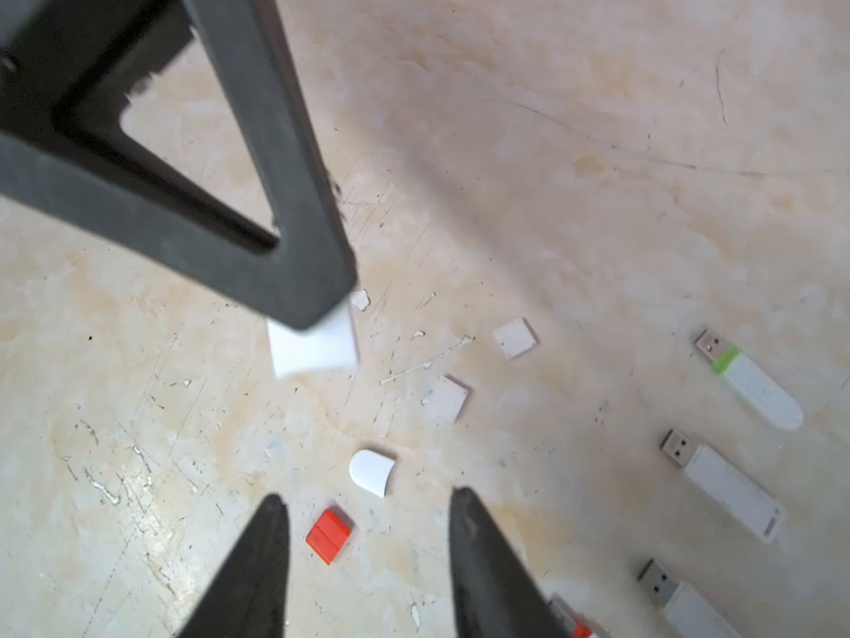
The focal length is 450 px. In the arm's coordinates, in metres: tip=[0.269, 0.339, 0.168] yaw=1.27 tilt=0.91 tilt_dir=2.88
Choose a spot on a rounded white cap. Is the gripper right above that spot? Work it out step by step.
Rounded white cap: pixel (372, 473)
Going straight down, the gripper lands at: (384, 502)
Error right in the image ≈ -0.006 m
Error up in the image ≈ 0.013 m
Image right, in the arm's axes = (cos(yaw), sin(yaw)) = (cos(1.27), sin(1.27)) = (0.296, 0.955)
Image up, in the arm's axes = (-sin(yaw), cos(yaw)) = (-0.955, 0.296)
Move = error right × image right + error up × image up = -0.006 × (0.296, 0.955) + 0.013 × (-0.955, 0.296) = (-0.014, -0.002) m
Goal = tip + move = (0.269, 0.339) + (-0.014, -0.002) = (0.255, 0.337) m
Distance to move = √((-0.014)² + (-0.002)²) = 0.014 m
Lined up (within 0.02 m)? 0.014 < 0.02, so yes
